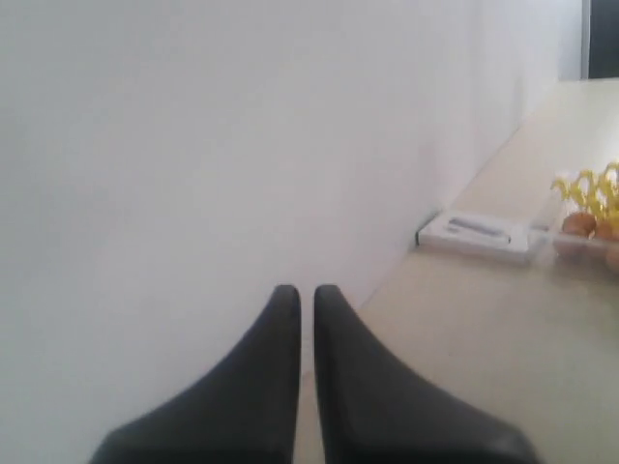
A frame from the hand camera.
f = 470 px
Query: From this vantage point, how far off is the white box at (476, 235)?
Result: 75.9 cm
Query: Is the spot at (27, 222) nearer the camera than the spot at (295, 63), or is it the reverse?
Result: the spot at (27, 222)
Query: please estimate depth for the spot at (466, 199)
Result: 90.0 cm
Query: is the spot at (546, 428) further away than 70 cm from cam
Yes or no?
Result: no
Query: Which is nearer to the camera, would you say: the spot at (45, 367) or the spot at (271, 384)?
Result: the spot at (271, 384)
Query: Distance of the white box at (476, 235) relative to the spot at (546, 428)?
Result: 33.5 cm
